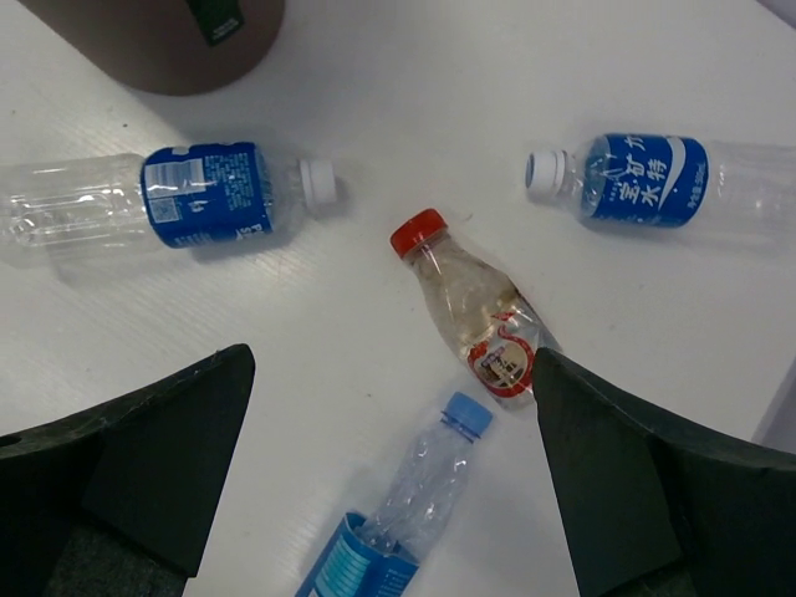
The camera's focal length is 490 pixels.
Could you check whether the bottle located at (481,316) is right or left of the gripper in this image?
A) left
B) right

B) right

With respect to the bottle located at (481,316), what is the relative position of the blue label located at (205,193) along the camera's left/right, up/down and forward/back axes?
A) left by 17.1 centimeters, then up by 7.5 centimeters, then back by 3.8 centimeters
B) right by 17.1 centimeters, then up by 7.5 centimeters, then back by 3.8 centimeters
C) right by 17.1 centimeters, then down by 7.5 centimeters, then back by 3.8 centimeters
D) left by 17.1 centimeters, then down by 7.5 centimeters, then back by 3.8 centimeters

A) left by 17.1 centimeters, then up by 7.5 centimeters, then back by 3.8 centimeters

